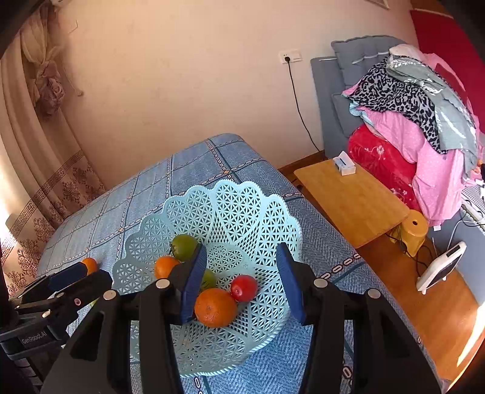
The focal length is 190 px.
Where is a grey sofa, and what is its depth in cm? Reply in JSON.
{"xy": [330, 91], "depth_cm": 106.7}
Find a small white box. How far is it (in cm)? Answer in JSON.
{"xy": [344, 164], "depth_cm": 89.0}
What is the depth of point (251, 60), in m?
0.942
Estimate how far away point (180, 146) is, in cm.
113.0
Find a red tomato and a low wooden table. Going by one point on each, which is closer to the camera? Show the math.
Red tomato: at (244, 288), depth: about 14.9 cm
Low wooden table: at (352, 200), depth: about 76.0 cm
Comparison: 14.9 < 76.0
Closer to the camera: red tomato
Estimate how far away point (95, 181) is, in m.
0.963
